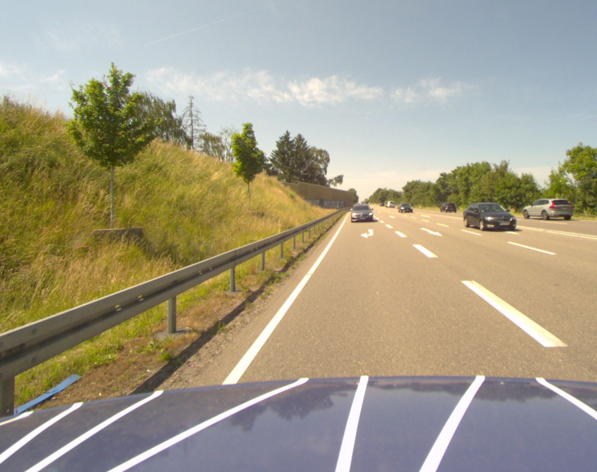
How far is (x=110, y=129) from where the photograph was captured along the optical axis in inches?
432

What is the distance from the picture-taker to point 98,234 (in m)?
11.5

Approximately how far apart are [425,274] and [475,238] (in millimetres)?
8017

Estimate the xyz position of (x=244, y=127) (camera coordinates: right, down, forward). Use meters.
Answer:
(-2.93, -6.38, 20.56)

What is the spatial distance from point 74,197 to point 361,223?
1929cm

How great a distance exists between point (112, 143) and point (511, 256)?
1240 cm

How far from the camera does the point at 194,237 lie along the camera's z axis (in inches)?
562

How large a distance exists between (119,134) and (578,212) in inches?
1009

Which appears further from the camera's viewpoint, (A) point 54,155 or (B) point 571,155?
(B) point 571,155

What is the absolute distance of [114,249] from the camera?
440 inches

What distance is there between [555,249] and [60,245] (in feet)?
48.0

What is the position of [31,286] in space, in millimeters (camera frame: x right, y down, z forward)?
(-5440, 1005, 8662)

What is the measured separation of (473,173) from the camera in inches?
2191

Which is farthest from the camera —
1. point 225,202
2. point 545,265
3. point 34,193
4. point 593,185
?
point 593,185

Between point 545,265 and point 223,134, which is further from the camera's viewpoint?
point 223,134

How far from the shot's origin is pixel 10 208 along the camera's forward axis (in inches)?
406

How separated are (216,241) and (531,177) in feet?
145

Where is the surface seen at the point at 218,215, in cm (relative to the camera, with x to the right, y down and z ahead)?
(-339, -97, 1657)

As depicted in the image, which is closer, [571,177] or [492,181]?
[571,177]

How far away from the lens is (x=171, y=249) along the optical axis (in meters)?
11.9

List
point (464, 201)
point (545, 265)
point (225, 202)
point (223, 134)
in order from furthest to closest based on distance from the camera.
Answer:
point (223, 134) → point (464, 201) → point (225, 202) → point (545, 265)

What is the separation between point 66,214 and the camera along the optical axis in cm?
1143

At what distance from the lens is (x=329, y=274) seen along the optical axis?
27.2ft
